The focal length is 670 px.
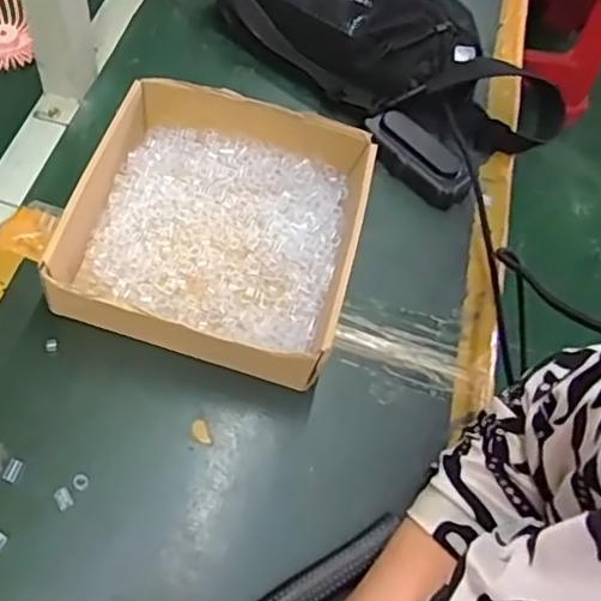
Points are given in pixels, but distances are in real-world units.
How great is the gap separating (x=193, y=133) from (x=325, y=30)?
174mm

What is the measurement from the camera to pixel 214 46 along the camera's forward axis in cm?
64.5

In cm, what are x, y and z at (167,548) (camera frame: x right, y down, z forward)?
(-9.0, 15.8, 43.9)

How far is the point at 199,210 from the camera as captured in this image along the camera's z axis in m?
0.540

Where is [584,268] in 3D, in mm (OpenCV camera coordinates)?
(547, -73, 1422)

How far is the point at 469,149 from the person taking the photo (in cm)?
63.1

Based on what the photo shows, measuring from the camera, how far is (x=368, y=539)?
448 mm

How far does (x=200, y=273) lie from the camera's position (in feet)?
1.697

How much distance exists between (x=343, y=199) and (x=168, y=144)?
156 mm

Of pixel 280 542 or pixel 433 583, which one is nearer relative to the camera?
pixel 433 583

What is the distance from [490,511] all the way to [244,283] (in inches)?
8.92

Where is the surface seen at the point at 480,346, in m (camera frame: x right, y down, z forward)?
(0.132, 0.032, 0.543)

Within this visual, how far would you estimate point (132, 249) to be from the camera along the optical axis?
511 mm

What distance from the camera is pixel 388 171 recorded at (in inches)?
23.79

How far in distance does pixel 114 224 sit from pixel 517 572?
0.357 meters

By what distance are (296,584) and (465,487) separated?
0.117m

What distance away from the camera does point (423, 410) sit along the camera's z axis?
0.510 m

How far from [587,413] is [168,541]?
26.0cm

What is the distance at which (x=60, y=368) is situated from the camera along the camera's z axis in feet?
1.552

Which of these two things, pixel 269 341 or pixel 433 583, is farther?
pixel 269 341
